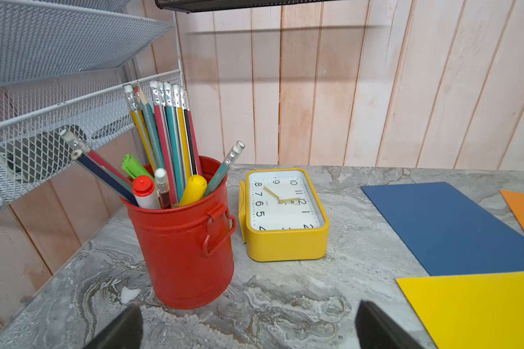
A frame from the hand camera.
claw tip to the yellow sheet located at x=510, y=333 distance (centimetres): 25.6
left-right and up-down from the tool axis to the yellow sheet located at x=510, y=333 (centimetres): right 22.2, down 11.2
